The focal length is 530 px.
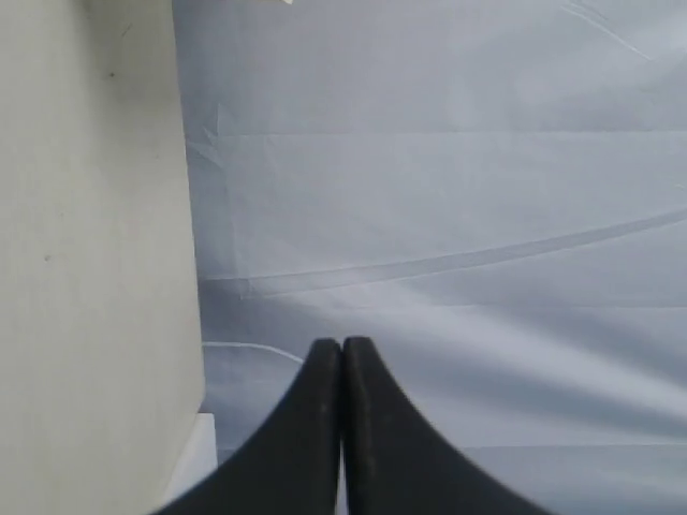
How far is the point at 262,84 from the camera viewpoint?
76.6 centimetres

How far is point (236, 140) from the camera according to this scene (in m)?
0.791

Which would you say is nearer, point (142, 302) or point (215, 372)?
point (142, 302)

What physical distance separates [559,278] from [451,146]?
258 mm

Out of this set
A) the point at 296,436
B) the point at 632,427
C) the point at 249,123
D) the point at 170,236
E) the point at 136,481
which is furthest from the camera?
the point at 632,427

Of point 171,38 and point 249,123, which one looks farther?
point 249,123

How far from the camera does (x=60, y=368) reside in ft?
1.287

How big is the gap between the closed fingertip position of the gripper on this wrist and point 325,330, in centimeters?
74.9

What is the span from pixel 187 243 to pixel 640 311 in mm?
659

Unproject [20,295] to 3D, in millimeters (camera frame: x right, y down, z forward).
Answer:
(-208, 39, 346)

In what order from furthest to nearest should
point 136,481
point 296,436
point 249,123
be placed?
point 249,123, point 136,481, point 296,436

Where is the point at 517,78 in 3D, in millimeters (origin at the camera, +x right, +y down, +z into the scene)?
(242, -215, 732)

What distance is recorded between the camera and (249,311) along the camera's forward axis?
0.861 metres

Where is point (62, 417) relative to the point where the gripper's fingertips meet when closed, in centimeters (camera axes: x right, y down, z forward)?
(-20.6, 10.4, 27.6)

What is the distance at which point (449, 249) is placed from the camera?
31.74 inches

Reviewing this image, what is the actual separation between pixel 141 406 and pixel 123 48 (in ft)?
1.145

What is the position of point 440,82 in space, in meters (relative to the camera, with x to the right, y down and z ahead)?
(0.138, -0.214, 0.742)

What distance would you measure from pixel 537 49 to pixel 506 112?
0.289 feet

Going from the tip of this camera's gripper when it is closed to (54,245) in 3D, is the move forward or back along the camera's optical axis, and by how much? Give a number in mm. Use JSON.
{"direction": "forward", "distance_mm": 262}

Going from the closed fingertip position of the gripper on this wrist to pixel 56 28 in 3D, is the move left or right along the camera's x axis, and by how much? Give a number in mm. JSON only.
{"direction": "left", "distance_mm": 206}

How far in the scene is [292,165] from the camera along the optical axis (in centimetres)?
79.4

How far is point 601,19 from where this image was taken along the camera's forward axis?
70.2 cm

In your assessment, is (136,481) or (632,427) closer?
(136,481)

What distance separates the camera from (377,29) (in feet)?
2.397

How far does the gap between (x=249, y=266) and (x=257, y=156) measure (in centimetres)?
17.6

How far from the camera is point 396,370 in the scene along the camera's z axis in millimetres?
860

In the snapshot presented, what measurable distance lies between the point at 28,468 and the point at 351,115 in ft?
1.876
